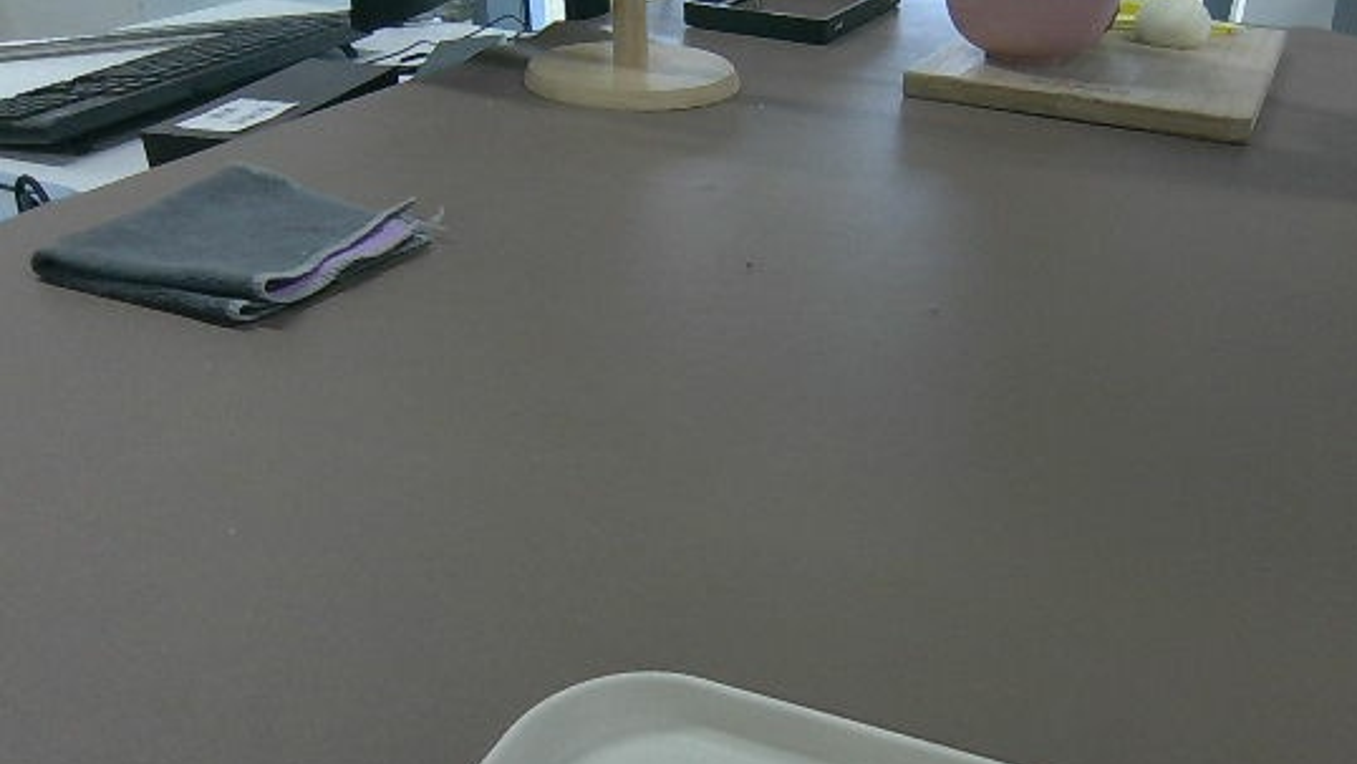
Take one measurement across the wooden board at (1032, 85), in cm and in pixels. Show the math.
Physical size: about 26.1 cm
Endpoints: (904, 85), (1269, 85)
Size in the image = 1269 - 904 = 365 px
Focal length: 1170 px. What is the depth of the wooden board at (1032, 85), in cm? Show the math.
Depth = focal length * physical size / size in the image = 1170 * 26.1 / 365 = 83.7 cm
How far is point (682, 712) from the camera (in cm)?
28.9
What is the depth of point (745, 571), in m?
0.353
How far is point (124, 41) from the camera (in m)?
1.239
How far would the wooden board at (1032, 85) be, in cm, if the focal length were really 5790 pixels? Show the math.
Depth = focal length * physical size / size in the image = 5790 * 26.1 / 365 = 414.0 cm
